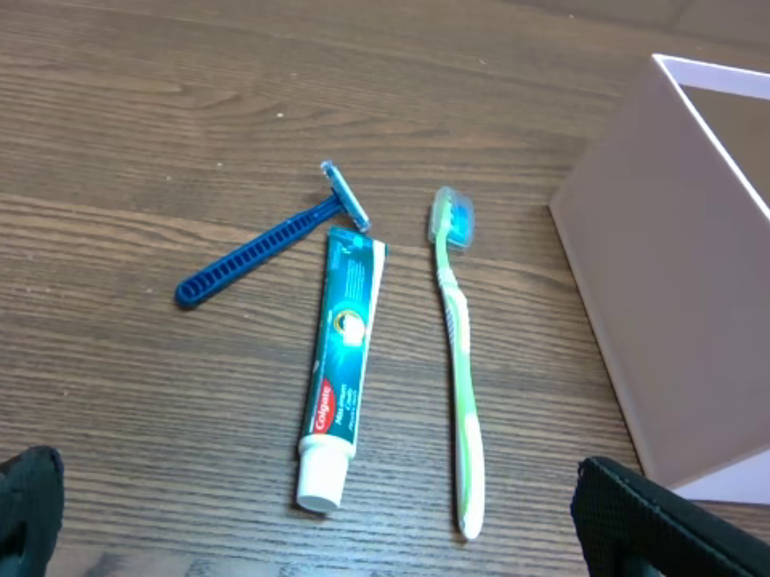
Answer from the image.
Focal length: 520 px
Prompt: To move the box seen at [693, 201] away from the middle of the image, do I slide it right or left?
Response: Right.

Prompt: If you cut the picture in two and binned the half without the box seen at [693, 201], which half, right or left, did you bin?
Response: Left.

